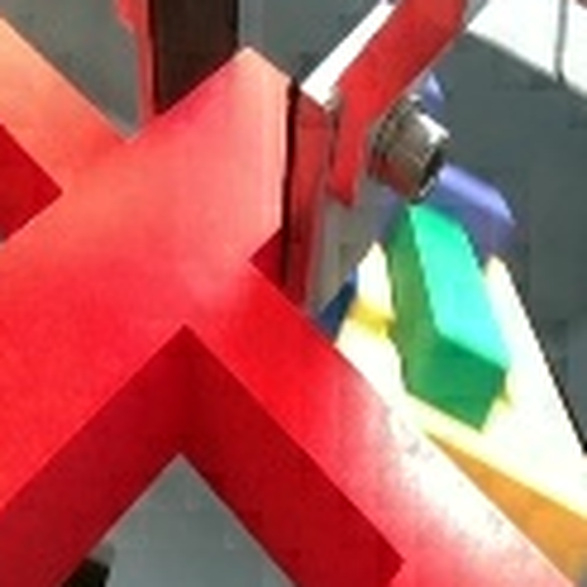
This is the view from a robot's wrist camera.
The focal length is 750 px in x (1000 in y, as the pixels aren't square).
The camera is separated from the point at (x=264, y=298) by 12.2 centimetres.
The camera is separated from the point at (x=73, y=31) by 57.3 centimetres.
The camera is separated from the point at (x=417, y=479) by 11.0 centimetres.
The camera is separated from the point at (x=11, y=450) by 10.1 centimetres.
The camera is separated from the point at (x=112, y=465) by 11.6 centimetres.
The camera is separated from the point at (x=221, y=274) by 12.4 centimetres.
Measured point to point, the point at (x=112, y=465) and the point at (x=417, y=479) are 4.7 centimetres apart.
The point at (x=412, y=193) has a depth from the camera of 12.0 centimetres.
